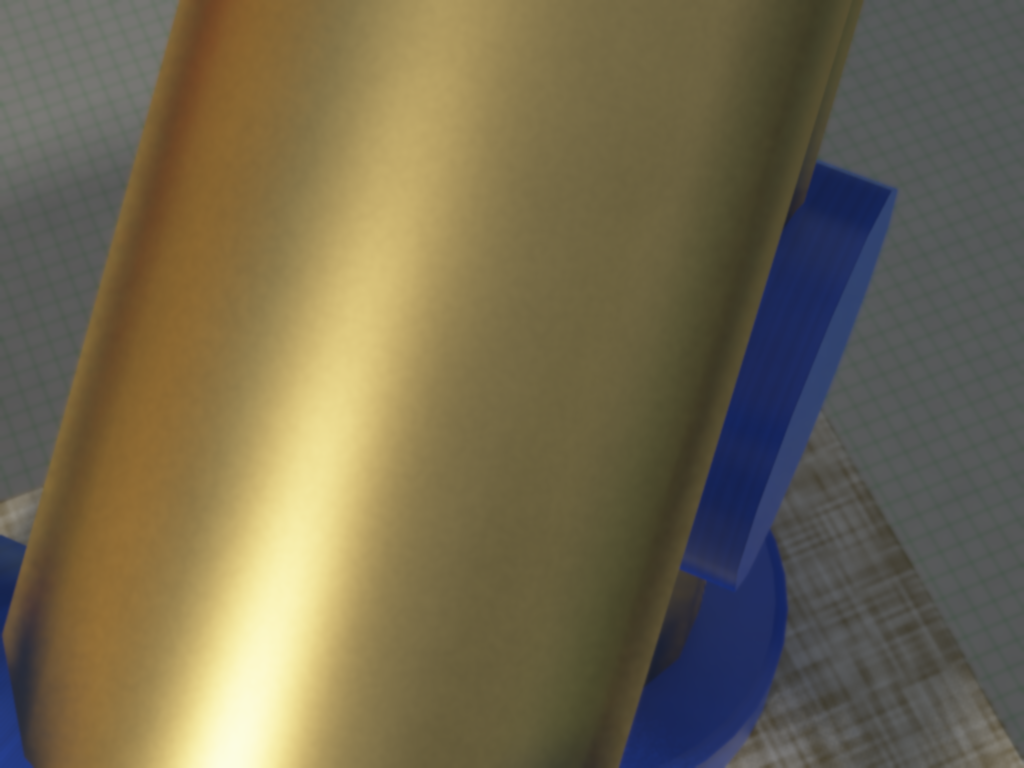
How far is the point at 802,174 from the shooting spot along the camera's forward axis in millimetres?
407

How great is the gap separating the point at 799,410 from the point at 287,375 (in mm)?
229

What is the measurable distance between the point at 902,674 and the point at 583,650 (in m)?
0.422

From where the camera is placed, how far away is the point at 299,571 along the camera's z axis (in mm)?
205

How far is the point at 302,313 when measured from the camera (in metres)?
0.204

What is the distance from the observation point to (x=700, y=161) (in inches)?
8.29

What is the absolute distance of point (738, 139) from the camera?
0.700ft

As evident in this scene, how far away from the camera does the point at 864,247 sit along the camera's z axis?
418 millimetres

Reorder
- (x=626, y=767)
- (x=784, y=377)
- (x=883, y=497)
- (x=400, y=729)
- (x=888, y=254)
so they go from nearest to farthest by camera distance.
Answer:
(x=400, y=729), (x=784, y=377), (x=626, y=767), (x=883, y=497), (x=888, y=254)

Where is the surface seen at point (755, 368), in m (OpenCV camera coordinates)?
(0.047, -0.003, 0.407)

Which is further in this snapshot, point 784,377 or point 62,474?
point 784,377

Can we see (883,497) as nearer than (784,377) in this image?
No

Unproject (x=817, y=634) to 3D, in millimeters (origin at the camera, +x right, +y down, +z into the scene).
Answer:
(91, 75, 627)

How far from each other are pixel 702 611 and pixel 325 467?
0.398 metres

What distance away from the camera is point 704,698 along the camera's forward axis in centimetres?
58.0

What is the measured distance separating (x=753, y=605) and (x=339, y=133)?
409 mm

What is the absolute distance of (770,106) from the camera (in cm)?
21.5

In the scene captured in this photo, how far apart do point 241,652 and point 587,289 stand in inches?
1.94

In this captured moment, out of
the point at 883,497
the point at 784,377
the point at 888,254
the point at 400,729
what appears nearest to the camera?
the point at 400,729

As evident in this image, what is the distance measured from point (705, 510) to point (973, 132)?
150.1cm

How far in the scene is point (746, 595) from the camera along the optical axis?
0.595m

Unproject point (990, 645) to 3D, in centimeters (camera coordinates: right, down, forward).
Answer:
(37.0, 20.2, 162.0)
